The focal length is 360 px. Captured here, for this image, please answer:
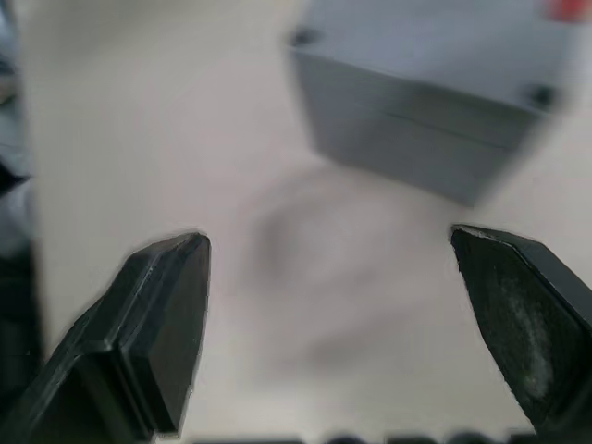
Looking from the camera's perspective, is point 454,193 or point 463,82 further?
point 454,193

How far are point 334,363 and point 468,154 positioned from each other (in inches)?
3.11

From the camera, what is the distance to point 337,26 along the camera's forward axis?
108 millimetres

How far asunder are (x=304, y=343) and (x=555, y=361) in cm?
7.5

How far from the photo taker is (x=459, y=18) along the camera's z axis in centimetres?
10.3

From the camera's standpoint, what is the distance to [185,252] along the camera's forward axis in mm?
77

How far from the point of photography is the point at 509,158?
0.351 feet

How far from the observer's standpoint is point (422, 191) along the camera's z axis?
0.142 m

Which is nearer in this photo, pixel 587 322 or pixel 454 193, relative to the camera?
pixel 587 322

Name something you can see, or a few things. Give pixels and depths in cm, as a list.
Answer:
- lid [444,37]: 10.1 cm

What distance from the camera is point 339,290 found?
129 millimetres

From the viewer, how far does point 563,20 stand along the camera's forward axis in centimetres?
9.7

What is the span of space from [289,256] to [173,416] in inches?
3.05

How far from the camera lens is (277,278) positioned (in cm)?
13.4

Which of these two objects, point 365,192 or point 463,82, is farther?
point 365,192

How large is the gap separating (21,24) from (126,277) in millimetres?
249

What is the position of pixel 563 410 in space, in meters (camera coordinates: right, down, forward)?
(0.046, 0.033, 0.061)

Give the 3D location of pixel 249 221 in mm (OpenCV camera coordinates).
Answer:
(-19, 1, 148)
